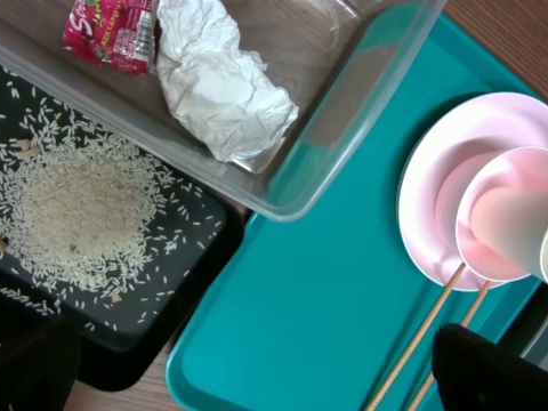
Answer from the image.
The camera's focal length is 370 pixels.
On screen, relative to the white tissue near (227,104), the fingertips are lower.
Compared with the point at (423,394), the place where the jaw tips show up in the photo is higher.
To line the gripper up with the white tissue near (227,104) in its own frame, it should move 2.1 centimetres left and 2.3 centimetres up.
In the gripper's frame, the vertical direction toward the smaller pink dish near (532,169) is down.
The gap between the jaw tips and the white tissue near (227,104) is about 19.2 centimetres.
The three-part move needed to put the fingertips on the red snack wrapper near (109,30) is 10.4 centimetres left, 7.0 centimetres up and 21.5 centimetres forward.
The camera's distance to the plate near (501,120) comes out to 32.8 centimetres.
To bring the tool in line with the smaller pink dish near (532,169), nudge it right.
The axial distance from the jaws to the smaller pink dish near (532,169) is 24.1 centimetres.
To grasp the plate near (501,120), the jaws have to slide right.
